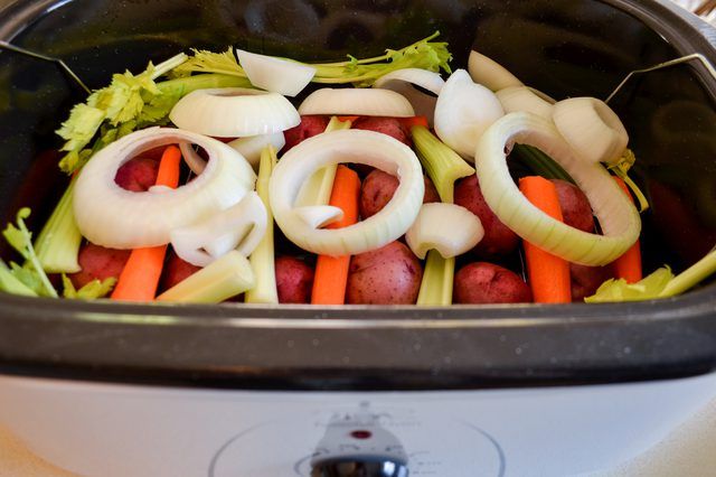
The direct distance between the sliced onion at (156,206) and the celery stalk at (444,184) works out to one hundred fifty-nine millimetres.
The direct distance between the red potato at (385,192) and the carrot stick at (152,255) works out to one hundred twenty-nine millimetres.
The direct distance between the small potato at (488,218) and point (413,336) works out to one hundred sixty millimetres.
